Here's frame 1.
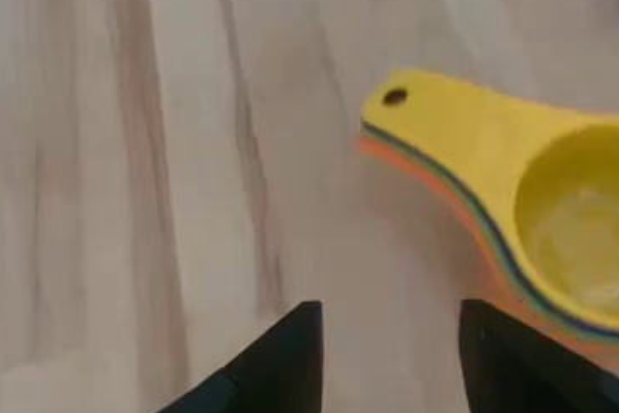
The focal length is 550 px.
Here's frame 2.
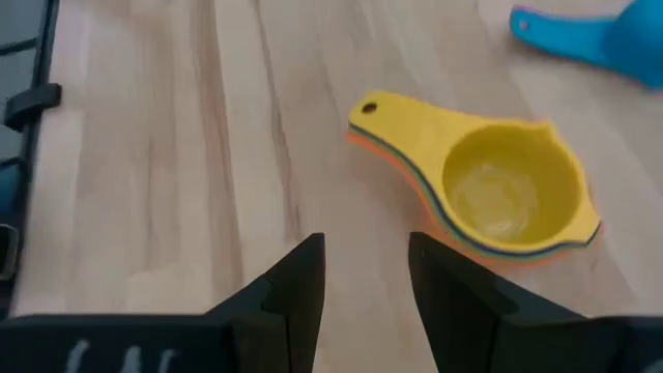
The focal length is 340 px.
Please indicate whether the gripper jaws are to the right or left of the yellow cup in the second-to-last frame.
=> left
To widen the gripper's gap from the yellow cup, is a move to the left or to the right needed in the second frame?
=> left
